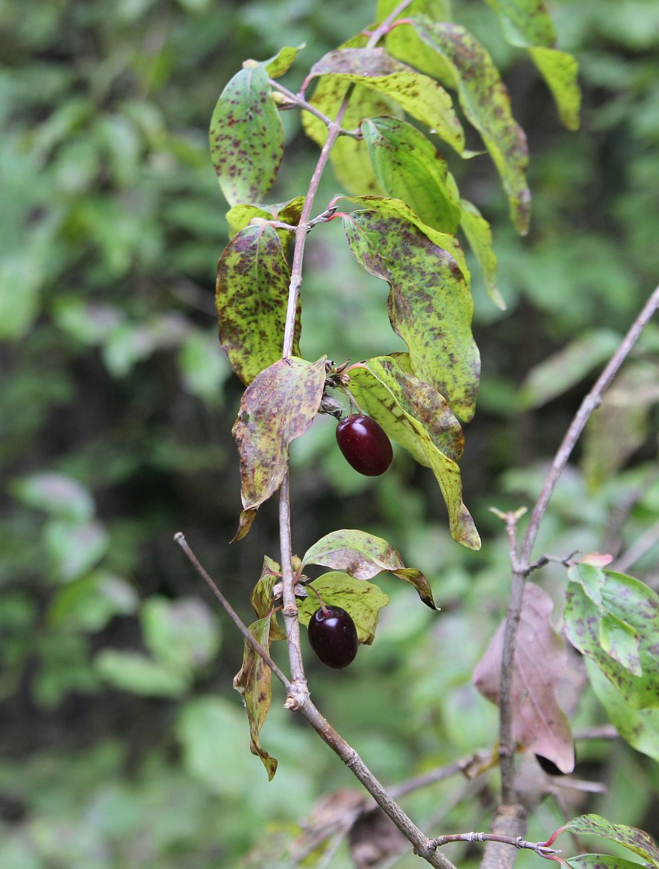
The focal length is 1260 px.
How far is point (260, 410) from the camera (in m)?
0.259
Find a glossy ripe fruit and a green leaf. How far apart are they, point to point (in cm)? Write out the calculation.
Glossy ripe fruit: at (364, 445), depth ~ 27.4 cm
Green leaf: at (484, 107), depth ~ 33.3 cm
Difference in the image plane ~ 9.5 cm
Depth difference = 33.3 - 27.4 = 5.9 cm
Distance = sqrt(difference in the image plane**2 + depth difference**2) = sqrt(9.5**2 + 5.9**2) = 11.2 cm
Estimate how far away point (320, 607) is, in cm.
27.6
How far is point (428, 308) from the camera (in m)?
0.280
